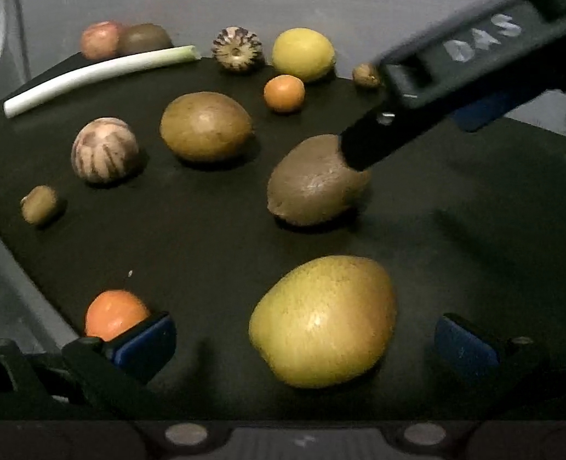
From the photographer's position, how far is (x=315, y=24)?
0.383 m

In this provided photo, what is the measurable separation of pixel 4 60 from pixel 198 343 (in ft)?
2.500

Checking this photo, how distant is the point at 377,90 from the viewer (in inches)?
15.31

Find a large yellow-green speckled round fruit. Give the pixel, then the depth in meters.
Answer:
[322,320], 0.151 meters

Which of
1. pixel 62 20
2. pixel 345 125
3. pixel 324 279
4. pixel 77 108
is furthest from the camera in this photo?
pixel 62 20

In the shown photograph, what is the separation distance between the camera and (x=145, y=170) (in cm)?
30.5

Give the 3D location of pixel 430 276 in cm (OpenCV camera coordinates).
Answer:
(8.6, 2.7, 22.5)

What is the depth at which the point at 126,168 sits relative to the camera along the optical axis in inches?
11.14

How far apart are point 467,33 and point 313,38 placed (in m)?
0.295

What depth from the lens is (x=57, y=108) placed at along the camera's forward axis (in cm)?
39.8

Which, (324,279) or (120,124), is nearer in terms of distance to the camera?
(324,279)

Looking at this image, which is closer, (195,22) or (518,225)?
(518,225)

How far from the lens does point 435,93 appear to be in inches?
4.20

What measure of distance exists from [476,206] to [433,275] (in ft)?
0.249

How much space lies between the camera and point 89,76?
41.1cm

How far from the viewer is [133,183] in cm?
29.4

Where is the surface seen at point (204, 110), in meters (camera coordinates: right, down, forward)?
(-0.055, -0.082, 0.269)

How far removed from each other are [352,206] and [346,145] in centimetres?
10.2
